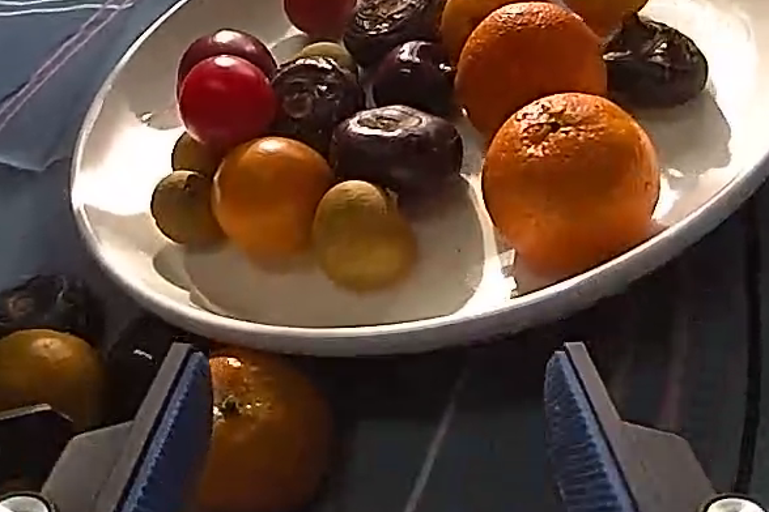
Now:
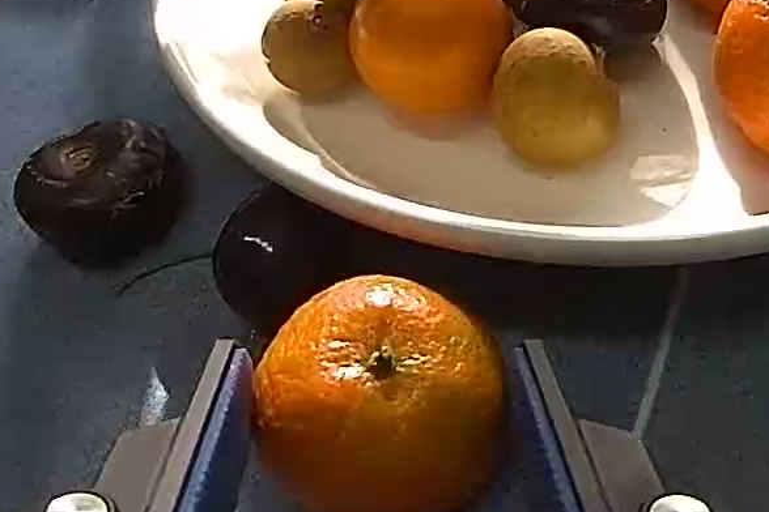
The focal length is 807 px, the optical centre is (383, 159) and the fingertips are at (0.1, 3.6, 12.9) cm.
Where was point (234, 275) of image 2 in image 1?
[125, 382]
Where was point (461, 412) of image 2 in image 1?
[284, 445]
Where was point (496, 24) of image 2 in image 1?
[319, 180]
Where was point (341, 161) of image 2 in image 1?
[207, 294]
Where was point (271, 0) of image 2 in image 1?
[161, 171]
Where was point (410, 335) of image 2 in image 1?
[251, 387]
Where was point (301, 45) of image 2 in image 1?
[180, 207]
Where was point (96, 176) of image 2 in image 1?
[35, 319]
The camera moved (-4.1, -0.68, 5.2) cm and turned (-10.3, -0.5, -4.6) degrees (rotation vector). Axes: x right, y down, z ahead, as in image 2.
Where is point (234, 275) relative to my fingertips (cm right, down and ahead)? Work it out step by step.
Match in image 1: (125, 382)
Lens distortion: too large to triangulate
Estimated depth ~ 16.1 cm
Right of the camera = (x - centre x) * depth / focal length = (234 - 383) * 16.1 / 807 = -3.0 cm
Down from the camera = (y - centre y) * depth / focal length = (275 - 159) * 16.1 / 807 = 2.3 cm
From the fingertips = (right, down, depth) - fingertips = (-3.0, 2.3, 16.1) - (0.1, 3.6, 12.9) = (-3.1, -1.3, 3.2) cm
Between the fingers? no
